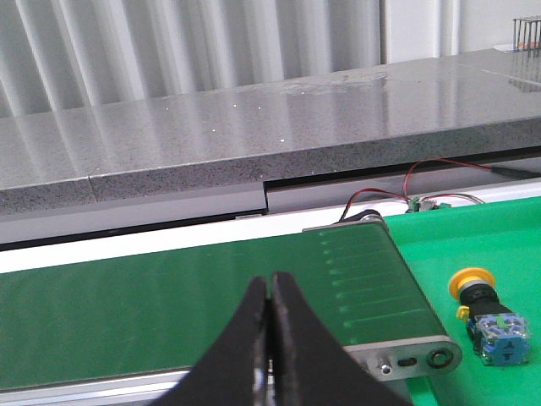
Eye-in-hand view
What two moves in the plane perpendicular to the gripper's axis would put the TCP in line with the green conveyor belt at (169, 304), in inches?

Move 3.2 in to the left and 4.9 in down.

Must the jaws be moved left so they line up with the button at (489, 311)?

no

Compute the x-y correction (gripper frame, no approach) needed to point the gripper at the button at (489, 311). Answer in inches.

To center the button at (489, 311) on the tool axis, the gripper moves 6.6 in to the right and 5.1 in down.

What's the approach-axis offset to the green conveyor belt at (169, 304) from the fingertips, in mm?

About 175 mm along the axis.

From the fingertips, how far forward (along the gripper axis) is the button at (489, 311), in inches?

Around 7.0 in forward.

